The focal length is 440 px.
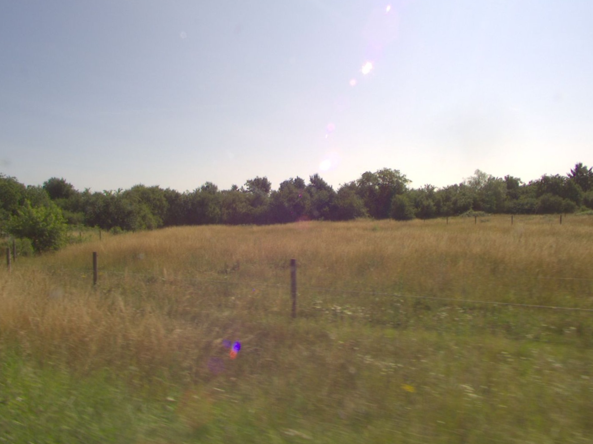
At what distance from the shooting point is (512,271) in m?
12.5

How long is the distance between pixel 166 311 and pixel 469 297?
7246 mm

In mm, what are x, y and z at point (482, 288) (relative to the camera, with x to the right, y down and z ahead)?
(5319, 1856, 12857)

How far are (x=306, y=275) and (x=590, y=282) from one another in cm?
864

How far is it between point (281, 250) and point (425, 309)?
1254 cm

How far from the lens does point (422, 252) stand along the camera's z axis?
17.1m

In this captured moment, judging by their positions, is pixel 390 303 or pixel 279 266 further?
pixel 279 266

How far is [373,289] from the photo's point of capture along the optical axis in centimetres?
1303

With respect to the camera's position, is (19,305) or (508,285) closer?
(19,305)

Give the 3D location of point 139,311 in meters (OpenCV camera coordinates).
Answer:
(-3.49, 1.92, 9.60)

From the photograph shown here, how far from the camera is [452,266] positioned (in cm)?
1555

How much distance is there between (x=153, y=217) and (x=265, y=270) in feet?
209

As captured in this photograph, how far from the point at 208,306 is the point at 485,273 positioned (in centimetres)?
864

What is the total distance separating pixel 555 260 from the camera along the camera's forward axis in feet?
49.7

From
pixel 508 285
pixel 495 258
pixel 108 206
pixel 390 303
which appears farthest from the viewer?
pixel 108 206

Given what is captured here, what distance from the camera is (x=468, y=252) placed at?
1859 cm

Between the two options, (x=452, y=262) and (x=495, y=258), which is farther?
(x=452, y=262)

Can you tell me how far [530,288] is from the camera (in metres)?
12.0

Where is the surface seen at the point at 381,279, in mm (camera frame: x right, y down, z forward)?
(2651, 1721, 13850)

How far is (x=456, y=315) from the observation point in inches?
396

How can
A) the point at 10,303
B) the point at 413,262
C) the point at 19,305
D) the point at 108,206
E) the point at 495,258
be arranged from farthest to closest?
the point at 108,206
the point at 413,262
the point at 495,258
the point at 19,305
the point at 10,303

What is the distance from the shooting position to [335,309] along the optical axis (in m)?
9.42

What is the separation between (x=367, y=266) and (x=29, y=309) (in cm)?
1235
